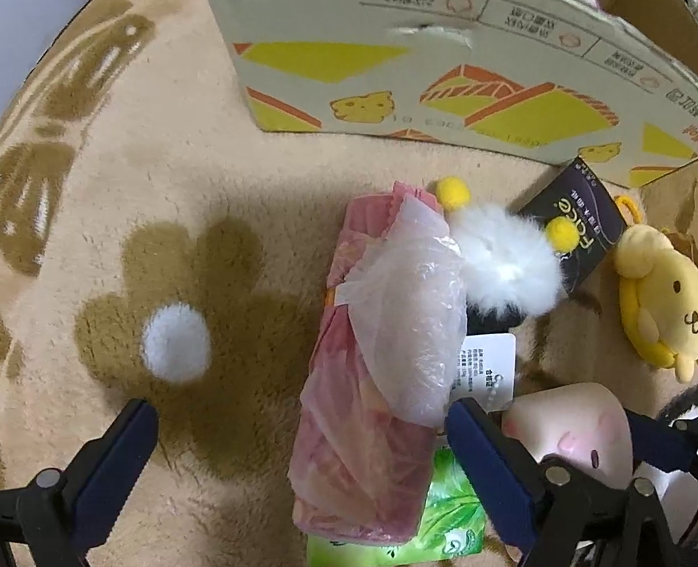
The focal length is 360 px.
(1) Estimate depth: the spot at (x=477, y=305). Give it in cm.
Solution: 12.4 cm
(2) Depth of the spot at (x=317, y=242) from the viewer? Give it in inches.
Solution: 6.2 in
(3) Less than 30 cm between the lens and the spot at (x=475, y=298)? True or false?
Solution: true
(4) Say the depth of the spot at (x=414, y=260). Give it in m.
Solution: 0.121 m
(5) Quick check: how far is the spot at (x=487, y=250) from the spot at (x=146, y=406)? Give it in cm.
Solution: 12.8 cm
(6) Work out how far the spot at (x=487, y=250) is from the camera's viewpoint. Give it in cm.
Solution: 12.6 cm
